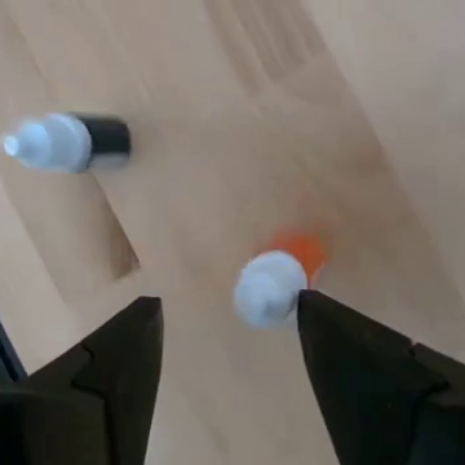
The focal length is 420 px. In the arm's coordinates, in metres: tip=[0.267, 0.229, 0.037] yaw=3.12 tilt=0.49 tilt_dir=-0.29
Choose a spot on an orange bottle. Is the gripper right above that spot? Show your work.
Orange bottle: at (274, 280)
Spot straight below the gripper: (232, 305)
Error right in the picture ≈ 0.011 m
Error up in the picture ≈ 0.007 m
Picture right, in the arm's axes = (cos(yaw), sin(yaw)) = (cos(3.12), sin(3.12)) = (-1.000, 0.022)
Picture up, in the arm's axes = (-sin(yaw), cos(yaw)) = (-0.022, -1.000)
Move = error right × picture right + error up × picture up = 0.011 × (-1.000, 0.022) + 0.007 × (-0.022, -1.000) = (-0.011, -0.007) m
Goal = tip + move = (0.267, 0.229) + (-0.011, -0.007) = (0.256, 0.222) m
Length of the move = √((-0.011)² + (-0.007)²) = 0.013 m
Lined up (within 0.02 m)? 0.013 < 0.02, so yes
